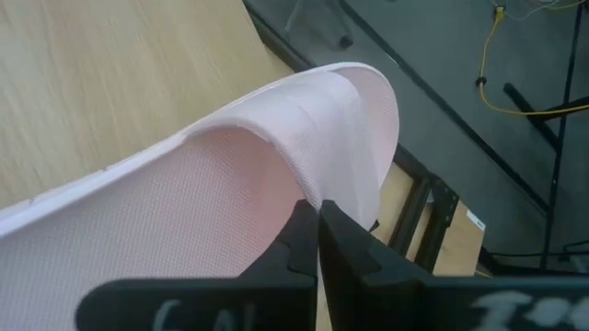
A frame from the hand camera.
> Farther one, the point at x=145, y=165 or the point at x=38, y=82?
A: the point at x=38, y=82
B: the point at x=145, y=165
A: the point at x=38, y=82
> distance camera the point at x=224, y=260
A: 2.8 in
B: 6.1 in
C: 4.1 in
B: 6.1 in
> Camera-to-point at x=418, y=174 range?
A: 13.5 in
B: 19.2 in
B: 19.2 in
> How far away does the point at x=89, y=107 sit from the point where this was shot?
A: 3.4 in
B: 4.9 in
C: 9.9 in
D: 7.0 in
D: 7.0 in
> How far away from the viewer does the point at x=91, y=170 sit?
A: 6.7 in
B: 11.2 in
A: 6.7 in
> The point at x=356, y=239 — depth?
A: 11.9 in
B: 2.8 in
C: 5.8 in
B: 2.8 in
